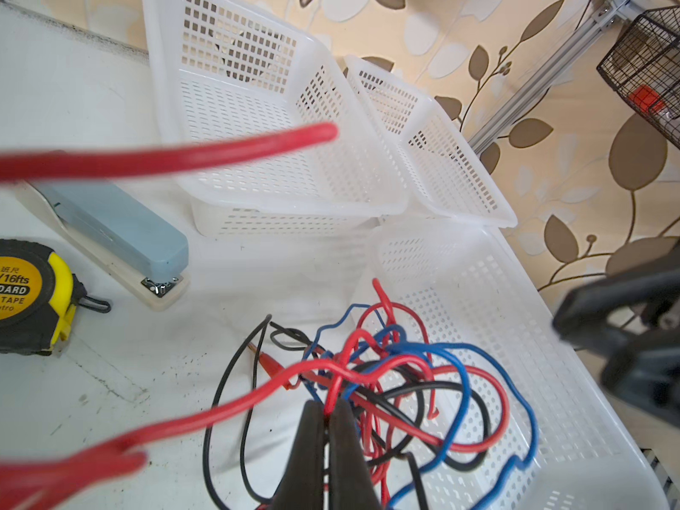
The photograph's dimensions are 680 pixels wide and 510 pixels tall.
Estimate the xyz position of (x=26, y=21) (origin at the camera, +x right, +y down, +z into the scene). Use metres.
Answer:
(-0.376, -0.261, 0.323)

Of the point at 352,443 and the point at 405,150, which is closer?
the point at 352,443

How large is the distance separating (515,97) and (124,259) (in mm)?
892

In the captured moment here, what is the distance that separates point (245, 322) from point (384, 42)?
534mm

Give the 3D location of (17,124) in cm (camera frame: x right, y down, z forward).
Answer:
(-31.1, -11.8, 25.9)

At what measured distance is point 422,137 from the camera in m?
0.654

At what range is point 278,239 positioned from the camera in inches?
13.87

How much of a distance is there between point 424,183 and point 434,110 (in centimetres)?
15.2

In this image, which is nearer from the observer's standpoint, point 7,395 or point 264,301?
point 7,395

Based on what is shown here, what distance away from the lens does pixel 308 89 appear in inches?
19.21

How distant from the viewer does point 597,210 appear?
25.42 inches

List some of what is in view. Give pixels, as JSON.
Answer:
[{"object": "red strand", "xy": [262, 393]}]

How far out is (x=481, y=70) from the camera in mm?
655

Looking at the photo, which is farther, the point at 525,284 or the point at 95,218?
the point at 525,284

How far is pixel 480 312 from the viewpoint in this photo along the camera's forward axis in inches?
16.81

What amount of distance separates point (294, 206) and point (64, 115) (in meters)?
0.275

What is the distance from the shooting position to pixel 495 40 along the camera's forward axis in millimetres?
607

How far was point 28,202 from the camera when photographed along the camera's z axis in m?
0.226
